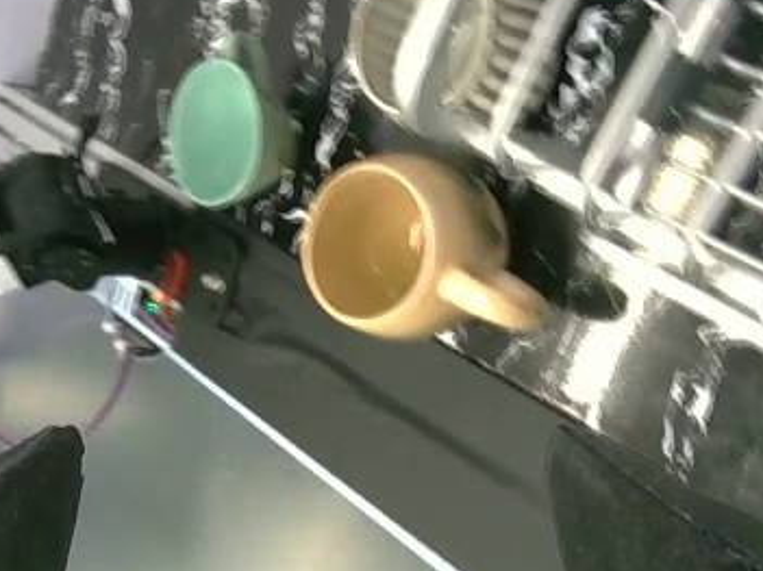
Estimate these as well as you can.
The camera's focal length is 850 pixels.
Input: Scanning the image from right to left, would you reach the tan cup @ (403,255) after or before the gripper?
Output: before
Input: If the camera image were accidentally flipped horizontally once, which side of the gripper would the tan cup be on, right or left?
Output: left
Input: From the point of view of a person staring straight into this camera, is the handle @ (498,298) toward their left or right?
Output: left
